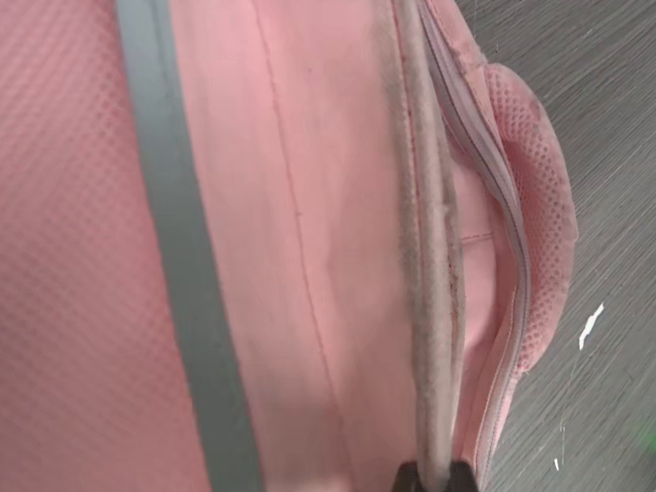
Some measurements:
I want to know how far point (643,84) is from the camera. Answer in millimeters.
249 millimeters
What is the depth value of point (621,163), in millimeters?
244 millimeters
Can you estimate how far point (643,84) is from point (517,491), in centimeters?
28 centimeters
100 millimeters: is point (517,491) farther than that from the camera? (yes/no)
yes
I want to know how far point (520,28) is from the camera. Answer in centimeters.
23 centimeters
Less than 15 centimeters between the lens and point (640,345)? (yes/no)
no
